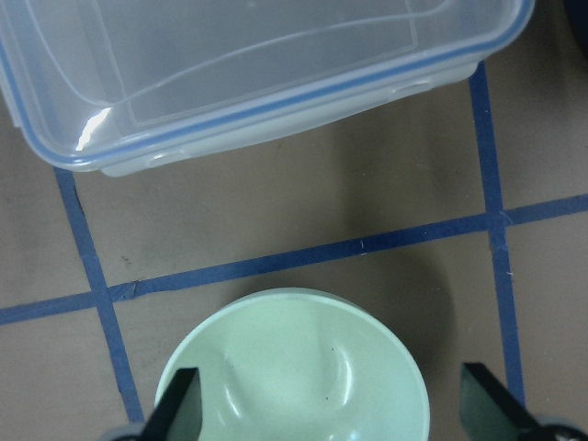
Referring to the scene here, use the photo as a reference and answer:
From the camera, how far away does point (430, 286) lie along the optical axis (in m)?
0.254

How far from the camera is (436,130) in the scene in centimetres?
23.8

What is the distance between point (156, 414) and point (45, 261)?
18.0cm

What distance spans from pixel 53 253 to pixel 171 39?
0.464ft

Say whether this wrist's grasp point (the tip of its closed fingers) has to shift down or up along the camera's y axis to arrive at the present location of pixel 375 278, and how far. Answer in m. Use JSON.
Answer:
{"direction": "up", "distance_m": 0.023}

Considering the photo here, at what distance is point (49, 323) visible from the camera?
0.260m

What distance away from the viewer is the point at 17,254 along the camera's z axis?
0.253 meters

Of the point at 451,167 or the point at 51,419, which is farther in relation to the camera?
the point at 51,419

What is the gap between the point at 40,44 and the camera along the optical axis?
23.1 cm

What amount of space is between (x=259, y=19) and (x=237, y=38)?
0.015m

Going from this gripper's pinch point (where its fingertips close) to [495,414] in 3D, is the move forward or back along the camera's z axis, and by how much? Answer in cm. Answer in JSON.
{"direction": "back", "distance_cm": 4.2}

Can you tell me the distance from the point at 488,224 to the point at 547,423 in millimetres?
137

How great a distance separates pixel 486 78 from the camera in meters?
0.233

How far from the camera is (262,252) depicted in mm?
251

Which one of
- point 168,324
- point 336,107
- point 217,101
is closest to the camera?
point 336,107

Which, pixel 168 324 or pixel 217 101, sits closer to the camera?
pixel 217 101

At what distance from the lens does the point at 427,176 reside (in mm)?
243

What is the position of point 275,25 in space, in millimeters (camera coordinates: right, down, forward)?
(-11, -104, 228)

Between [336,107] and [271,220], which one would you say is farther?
[271,220]

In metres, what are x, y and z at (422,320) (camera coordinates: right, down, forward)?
(0.076, 0.060, 0.258)

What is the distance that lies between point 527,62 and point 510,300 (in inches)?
5.35

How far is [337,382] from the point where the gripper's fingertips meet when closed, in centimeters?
10.8

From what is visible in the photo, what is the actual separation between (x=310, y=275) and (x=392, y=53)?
0.132 meters

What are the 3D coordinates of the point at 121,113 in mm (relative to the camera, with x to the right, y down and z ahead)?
(-97, -59, 237)

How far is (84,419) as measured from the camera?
27.2 cm

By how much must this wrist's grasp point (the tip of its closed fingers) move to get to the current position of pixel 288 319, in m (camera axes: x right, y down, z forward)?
(-0.016, 0.000, 0.090)

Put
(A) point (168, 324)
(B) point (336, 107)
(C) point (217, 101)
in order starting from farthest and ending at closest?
(A) point (168, 324) → (C) point (217, 101) → (B) point (336, 107)
